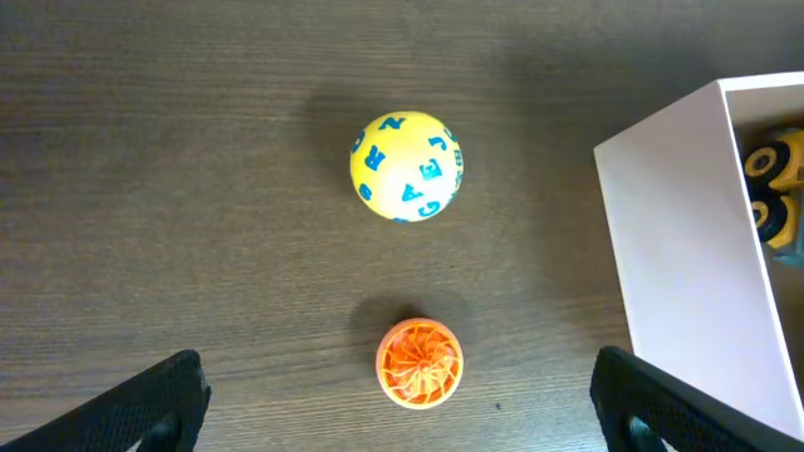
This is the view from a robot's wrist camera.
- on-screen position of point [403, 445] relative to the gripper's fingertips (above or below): below
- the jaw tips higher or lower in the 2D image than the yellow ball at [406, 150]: lower
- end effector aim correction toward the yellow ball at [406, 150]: 2 millimetres right and 14 millimetres up
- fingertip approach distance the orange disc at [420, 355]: 109 millimetres
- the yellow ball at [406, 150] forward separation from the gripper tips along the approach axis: 141 millimetres
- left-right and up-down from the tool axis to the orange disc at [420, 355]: 10 millimetres right and 99 millimetres down
